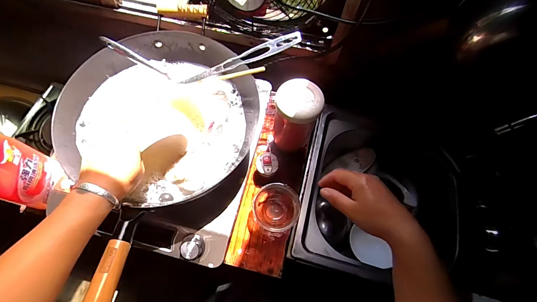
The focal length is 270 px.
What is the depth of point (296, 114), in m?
0.486
